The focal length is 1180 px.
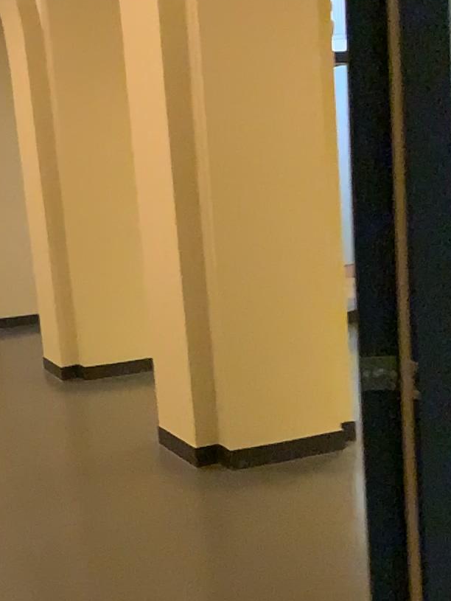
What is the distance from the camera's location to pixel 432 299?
1.62m

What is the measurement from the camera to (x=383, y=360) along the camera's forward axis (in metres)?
1.70

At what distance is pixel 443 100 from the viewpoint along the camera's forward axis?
156 cm

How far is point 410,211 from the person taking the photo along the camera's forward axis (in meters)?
1.62

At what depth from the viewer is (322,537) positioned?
169 inches

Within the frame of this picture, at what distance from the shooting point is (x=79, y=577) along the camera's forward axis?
160 inches

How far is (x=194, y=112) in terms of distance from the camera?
506cm
